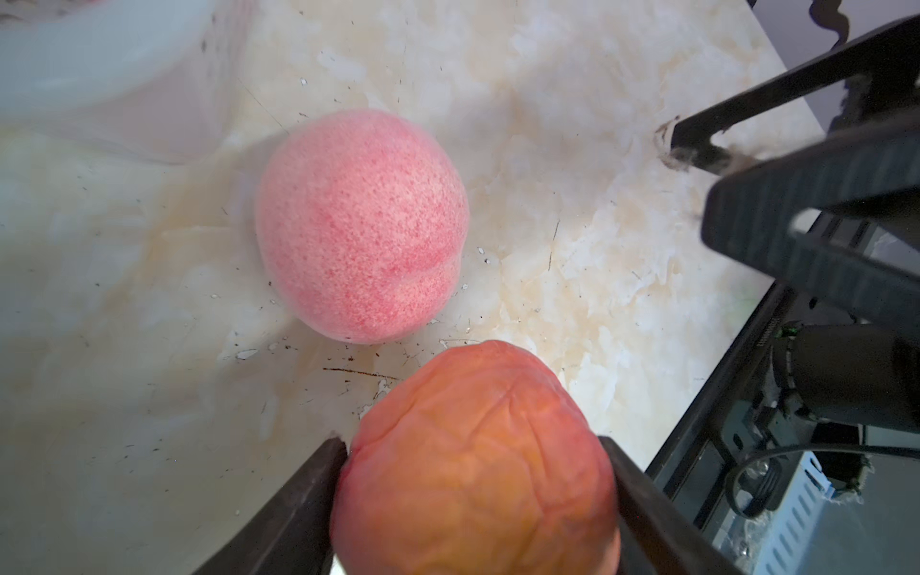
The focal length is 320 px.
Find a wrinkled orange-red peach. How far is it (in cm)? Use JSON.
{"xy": [477, 488], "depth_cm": 6.3}
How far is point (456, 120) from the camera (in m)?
0.199
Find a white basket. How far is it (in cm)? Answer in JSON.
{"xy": [120, 74], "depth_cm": 5.6}
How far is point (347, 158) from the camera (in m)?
0.092
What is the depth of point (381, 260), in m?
0.094
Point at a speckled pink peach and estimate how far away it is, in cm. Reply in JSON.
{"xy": [362, 208], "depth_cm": 9.0}
